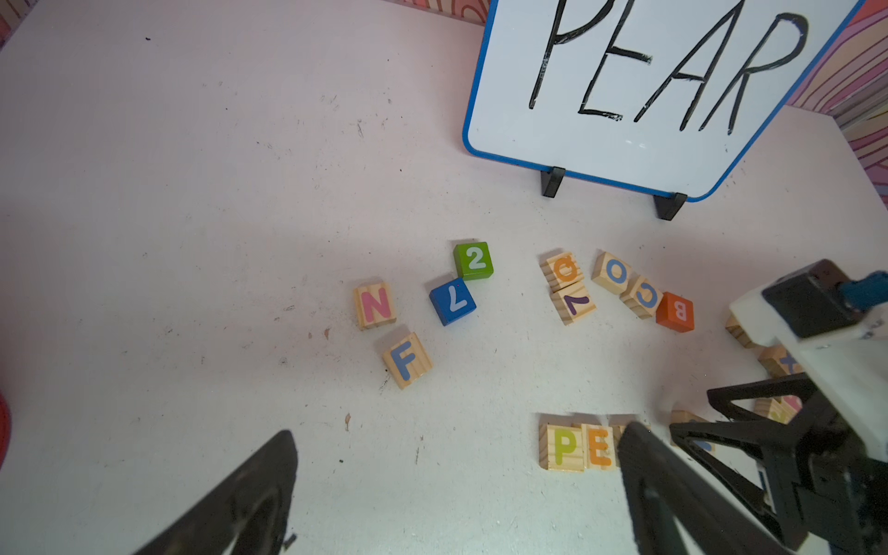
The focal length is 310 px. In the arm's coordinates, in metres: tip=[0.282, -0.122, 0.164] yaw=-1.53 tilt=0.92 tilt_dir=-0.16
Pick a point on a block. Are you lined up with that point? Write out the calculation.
Block: pixel (408, 363)
Where the gripper would land if lowered straight down: (394, 434)
Gap right in the image ≈ 0.006 m
Gap up in the image ≈ 0.046 m
Image right, in the arm's axes = (cos(yaw), sin(yaw)) = (cos(-1.53), sin(-1.53)) = (0.041, -0.999)
Image up, in the arm's axes = (-sin(yaw), cos(yaw)) = (0.999, 0.041)
Move = gap right × image right + gap up × image up = 0.006 × (0.041, -0.999) + 0.046 × (0.999, 0.041) = (0.046, -0.004) m
New position = tip + move = (0.282, -0.122) + (0.046, -0.004) = (0.328, -0.126) m
Distance to move = √(0.046² + (-0.004)²) = 0.046 m
Lined up (within 0.02 m)? 0.046 ≥ 0.02, so no
